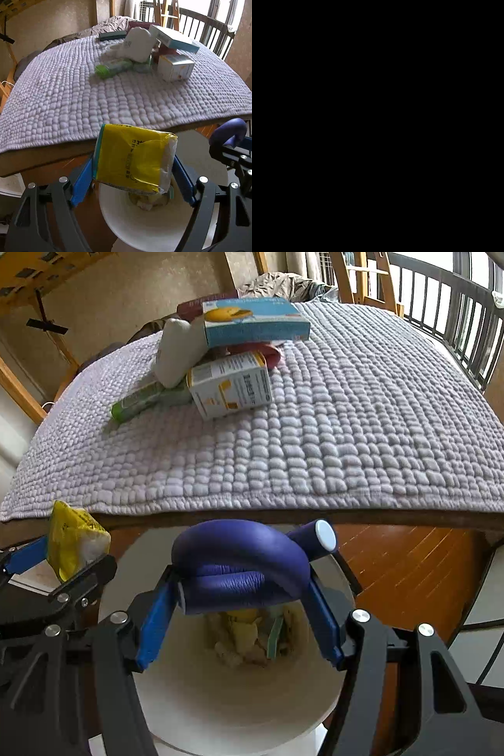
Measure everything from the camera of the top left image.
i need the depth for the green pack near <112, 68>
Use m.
~0.19m
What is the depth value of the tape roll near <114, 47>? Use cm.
~24cm
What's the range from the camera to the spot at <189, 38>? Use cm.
~38cm
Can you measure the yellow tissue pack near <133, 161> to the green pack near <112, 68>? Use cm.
~16cm
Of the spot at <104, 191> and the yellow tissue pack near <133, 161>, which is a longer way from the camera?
the spot at <104, 191>
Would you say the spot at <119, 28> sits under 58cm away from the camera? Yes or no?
no
